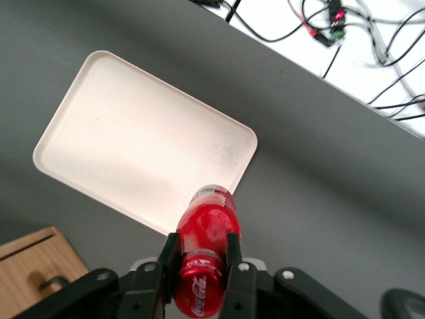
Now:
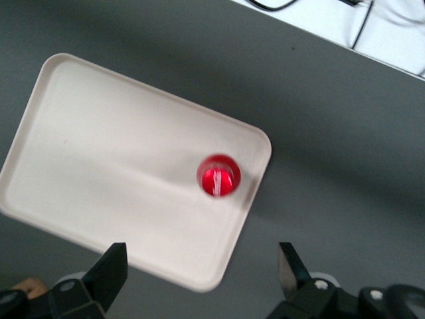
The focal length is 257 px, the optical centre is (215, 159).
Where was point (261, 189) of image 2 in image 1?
[246, 174]
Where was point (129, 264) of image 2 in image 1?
[135, 222]
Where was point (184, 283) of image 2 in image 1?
hidden
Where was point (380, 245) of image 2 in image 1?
[330, 226]
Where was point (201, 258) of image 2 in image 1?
hidden
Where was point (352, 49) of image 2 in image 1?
[324, 79]
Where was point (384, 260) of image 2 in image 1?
[331, 238]
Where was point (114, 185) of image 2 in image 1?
[132, 159]
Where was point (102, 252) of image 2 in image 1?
[115, 211]
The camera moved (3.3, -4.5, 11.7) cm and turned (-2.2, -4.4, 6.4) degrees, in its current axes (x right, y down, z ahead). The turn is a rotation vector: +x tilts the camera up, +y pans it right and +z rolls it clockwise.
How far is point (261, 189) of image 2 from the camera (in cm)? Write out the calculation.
In image 1: (246, 174)
Lens distortion: small
Corrected for the turn = (246, 174) rotated by (2.2, 4.4, -6.4) degrees = (267, 160)
Parallax in y = 160 - 189 = -29 px
Pixels from centre = 160 - 159 = 1 px
Depth = (focal length * move down - pixels from centre * move ahead) / parallax = (257 * (-4.5) - 1 * 11.7) / (-29) = (-1156.5 - 11.7) / (-29) = -1168.2 / (-29) = 40.3 cm
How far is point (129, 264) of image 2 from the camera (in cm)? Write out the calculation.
In image 1: (135, 222)
Lens distortion: small
Corrected for the turn = (135, 222) rotated by (2.2, 4.4, -6.4) degrees = (163, 218)
Parallax in y = 218 - 264 = -46 px
Pixels from centre = 218 - 159 = 59 px
Depth = (focal length * move down - pixels from centre * move ahead) / parallax = (257 * (-4.5) - 59 * 11.7) / (-46) = (-1156.5 - 690.3) / (-46) = -1846.8 / (-46) = 40.1 cm
